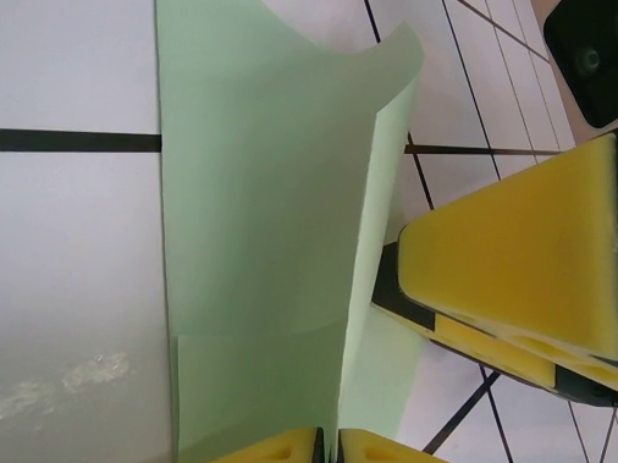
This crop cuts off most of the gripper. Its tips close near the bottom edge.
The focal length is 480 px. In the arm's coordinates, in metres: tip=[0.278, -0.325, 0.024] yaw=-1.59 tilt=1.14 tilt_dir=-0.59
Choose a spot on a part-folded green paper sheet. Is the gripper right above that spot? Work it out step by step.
Part-folded green paper sheet: pixel (283, 130)
Going straight down, the gripper lands at: (267, 452)
Error right in the picture ~ -0.002 m
Error up in the picture ~ 0.084 m
Picture right, in the arm's axes = (cos(yaw), sin(yaw)) = (cos(-1.59), sin(-1.59)) = (-0.019, -1.000)
Picture up, in the arm's axes = (-sin(yaw), cos(yaw)) = (1.000, -0.019)
Move = error right * picture right + error up * picture up = -0.002 * (-0.019, -1.000) + 0.084 * (1.000, -0.019) = (0.084, 0.000) m
Target = tip + move = (0.278, -0.325) + (0.084, 0.000) = (0.362, -0.325) m
Length of the move = sqrt(0.084**2 + 0.000**2) = 0.084 m
Lined up (within 0.02 m)? 0.084 >= 0.02, so no
